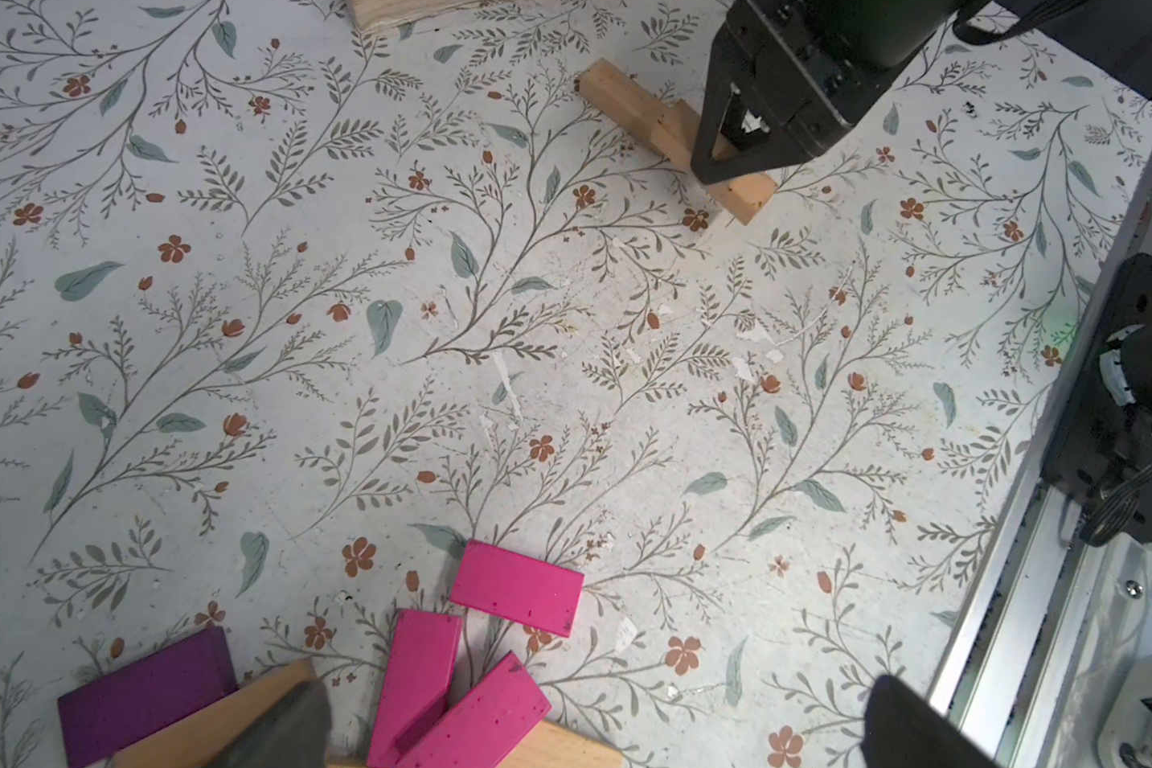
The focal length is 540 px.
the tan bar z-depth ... 23cm
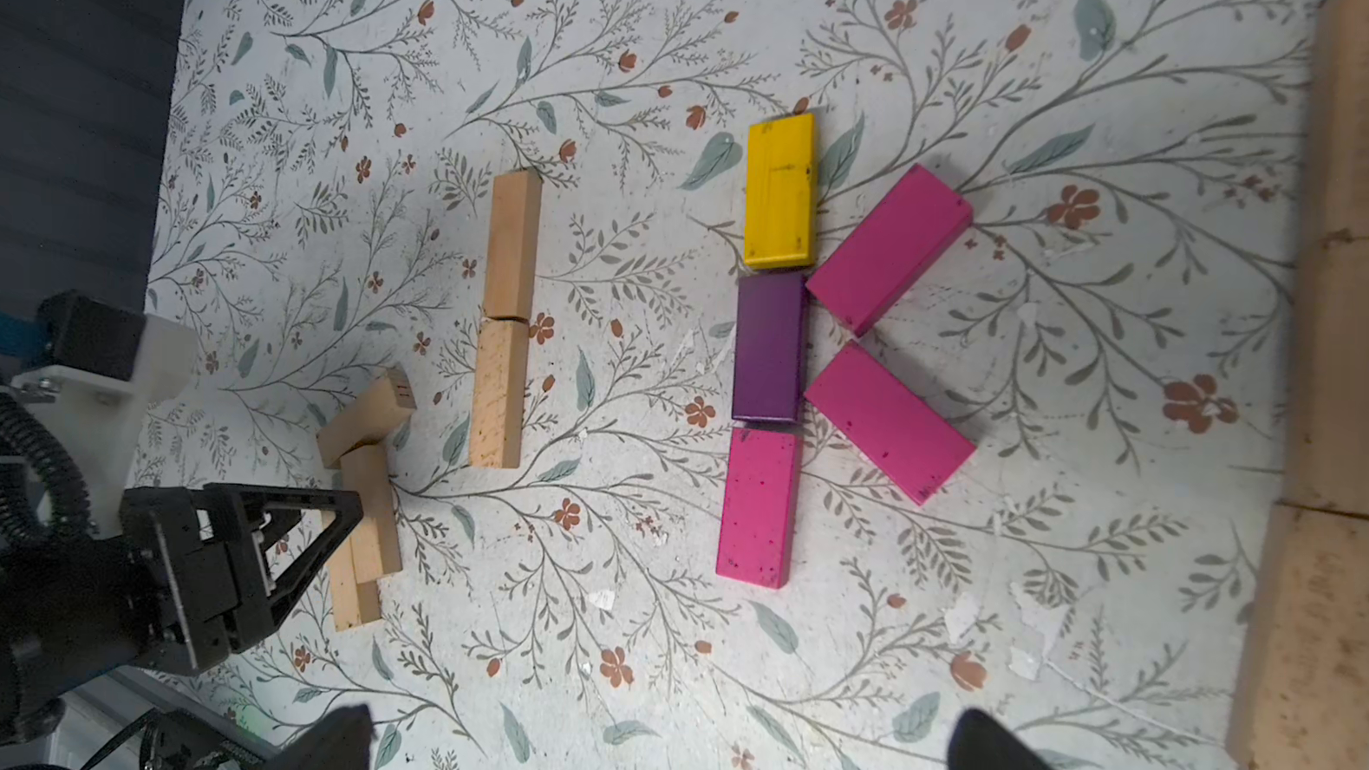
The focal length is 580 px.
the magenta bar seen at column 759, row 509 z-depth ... 25cm
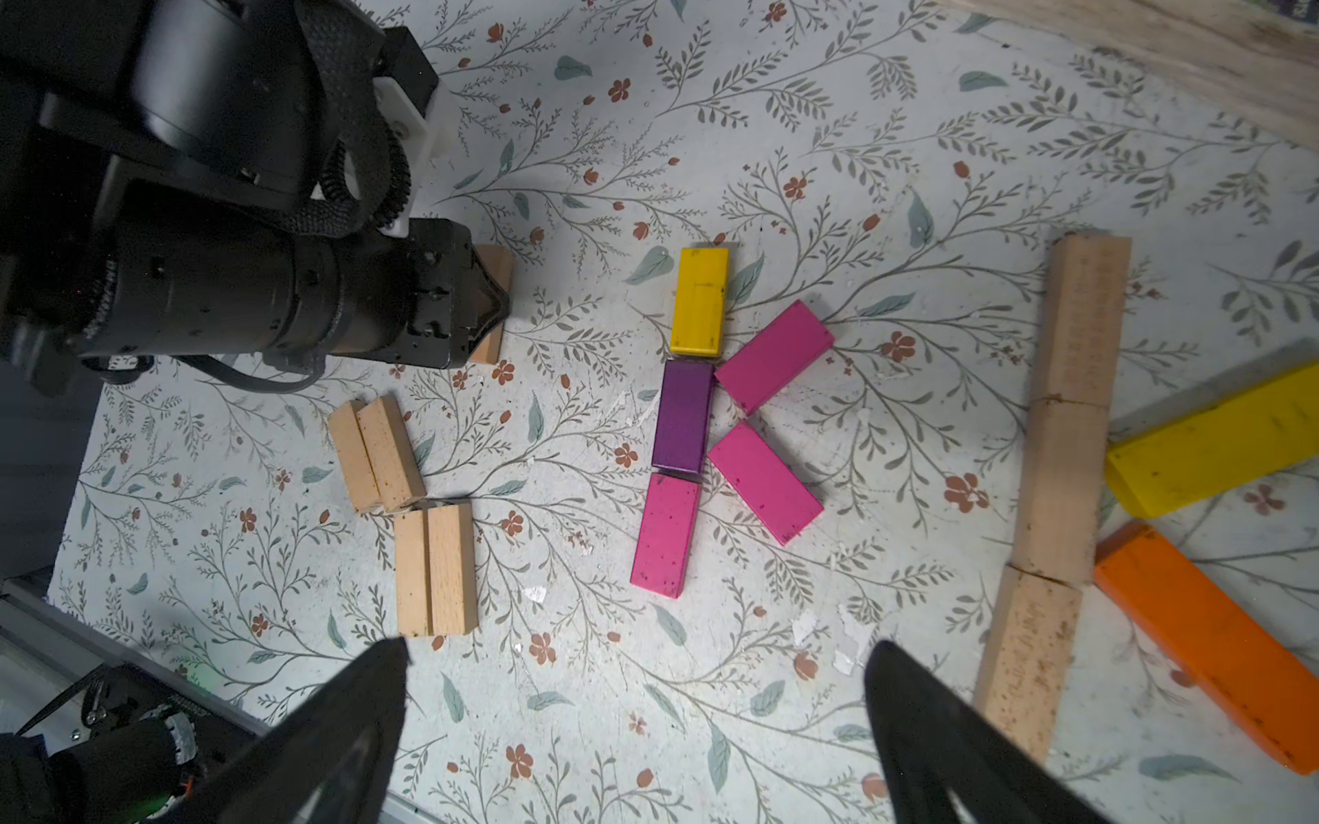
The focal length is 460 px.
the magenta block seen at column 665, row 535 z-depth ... 26cm
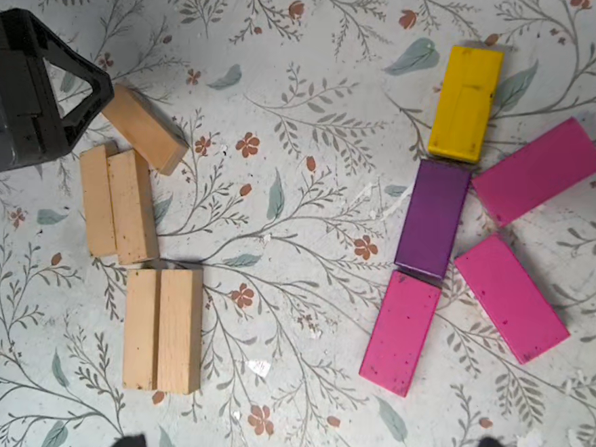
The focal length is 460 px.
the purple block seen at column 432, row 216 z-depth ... 26cm
